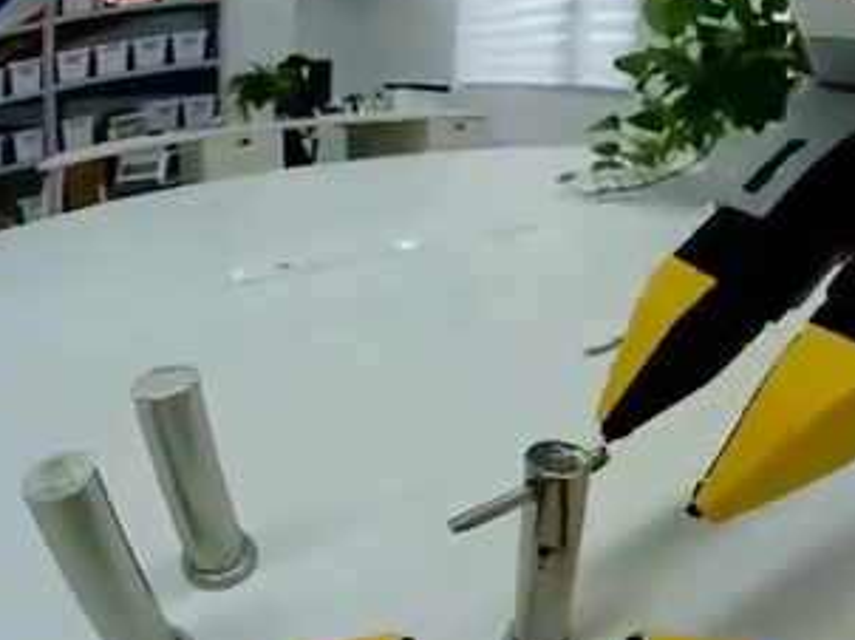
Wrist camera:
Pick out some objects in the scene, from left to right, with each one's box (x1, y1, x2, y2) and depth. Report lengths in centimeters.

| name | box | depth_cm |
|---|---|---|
| white storage bin | [11, 127, 45, 161] | 332.5 |
| white storage bin | [96, 40, 130, 76] | 348.7 |
| silver metal cylinder | [133, 365, 258, 589] | 13.4 |
| white storage bin | [133, 34, 167, 71] | 366.3 |

